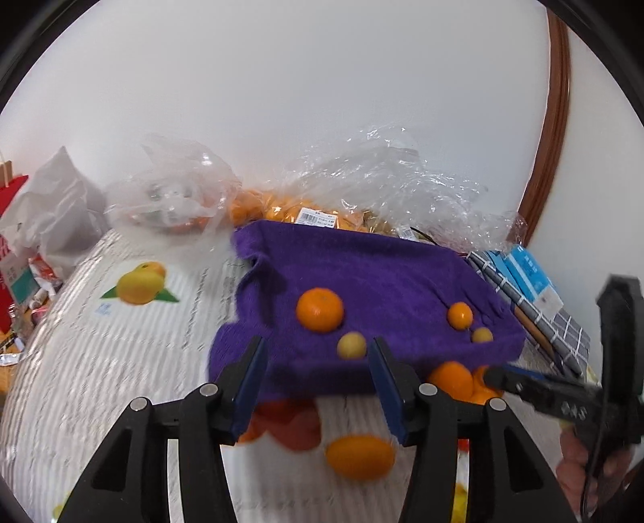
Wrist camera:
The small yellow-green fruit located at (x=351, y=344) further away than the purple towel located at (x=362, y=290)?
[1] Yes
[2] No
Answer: 2
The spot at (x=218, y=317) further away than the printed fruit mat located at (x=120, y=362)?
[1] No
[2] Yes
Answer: 2
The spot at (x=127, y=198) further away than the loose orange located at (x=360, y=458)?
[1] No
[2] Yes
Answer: 2
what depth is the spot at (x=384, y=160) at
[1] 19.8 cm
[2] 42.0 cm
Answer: 2
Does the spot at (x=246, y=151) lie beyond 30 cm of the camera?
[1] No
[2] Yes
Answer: 2
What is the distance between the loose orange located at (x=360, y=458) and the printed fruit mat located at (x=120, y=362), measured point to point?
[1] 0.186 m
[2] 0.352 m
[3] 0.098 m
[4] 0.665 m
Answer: 1
